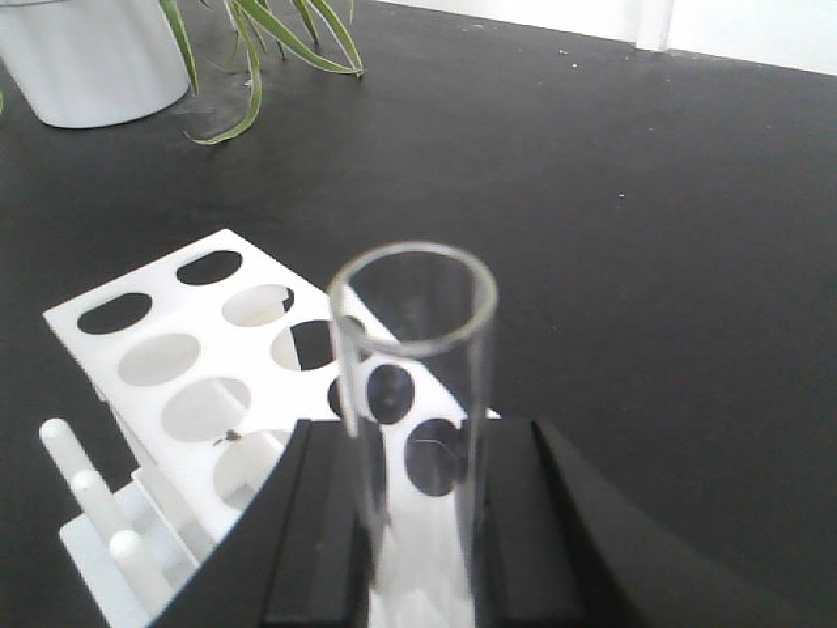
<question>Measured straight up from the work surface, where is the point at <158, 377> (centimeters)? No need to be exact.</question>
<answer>Its height is 9 cm.</answer>
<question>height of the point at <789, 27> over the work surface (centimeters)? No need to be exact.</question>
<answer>Its height is 3 cm.</answer>
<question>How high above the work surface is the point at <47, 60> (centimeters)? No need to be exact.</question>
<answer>It's 7 cm up.</answer>
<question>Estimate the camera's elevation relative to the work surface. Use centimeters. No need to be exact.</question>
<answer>It's 22 cm up.</answer>
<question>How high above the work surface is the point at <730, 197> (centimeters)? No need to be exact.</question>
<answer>Its height is 0 cm.</answer>
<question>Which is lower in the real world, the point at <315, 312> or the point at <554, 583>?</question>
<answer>It's the point at <315, 312>.</answer>
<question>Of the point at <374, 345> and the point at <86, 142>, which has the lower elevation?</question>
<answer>It's the point at <86, 142>.</answer>
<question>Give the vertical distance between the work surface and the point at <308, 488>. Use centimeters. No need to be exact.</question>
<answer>It's 14 cm up.</answer>
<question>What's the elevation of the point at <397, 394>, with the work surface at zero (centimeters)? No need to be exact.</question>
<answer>It's 16 cm up.</answer>
